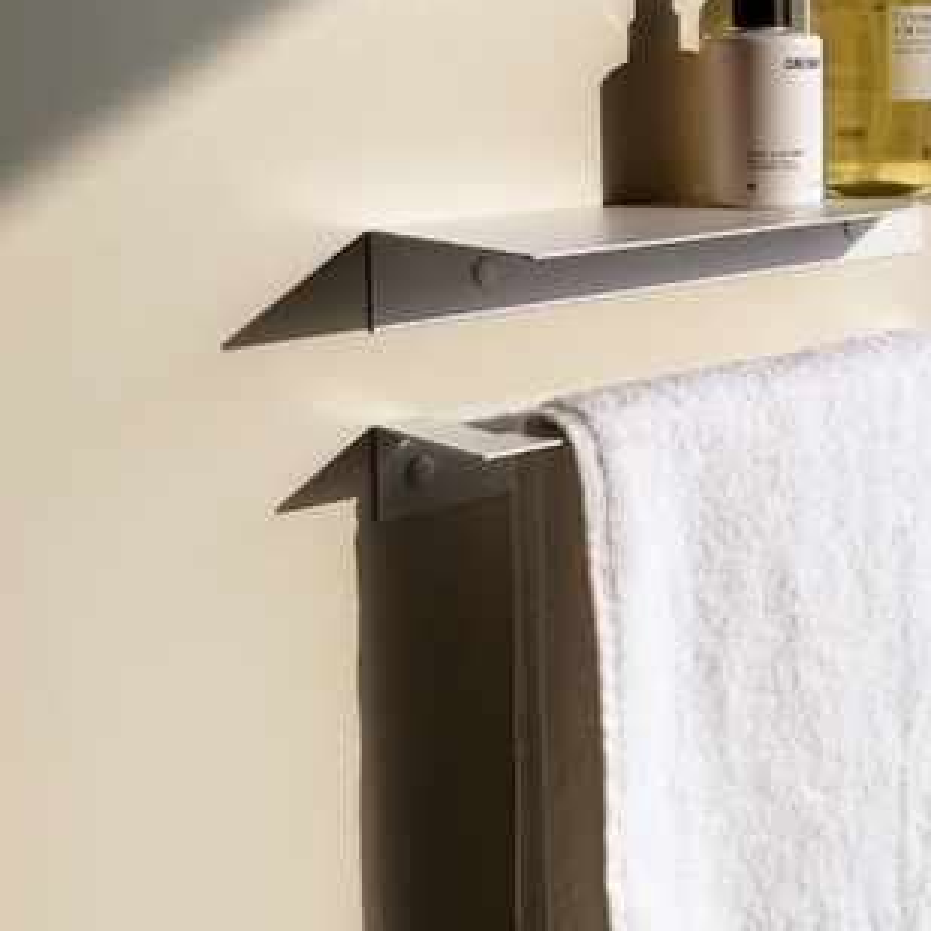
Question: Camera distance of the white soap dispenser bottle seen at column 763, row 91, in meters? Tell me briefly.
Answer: Roughly 1.35 meters.

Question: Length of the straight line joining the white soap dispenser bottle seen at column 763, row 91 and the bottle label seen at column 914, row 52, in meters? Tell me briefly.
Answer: ~0.11 meters

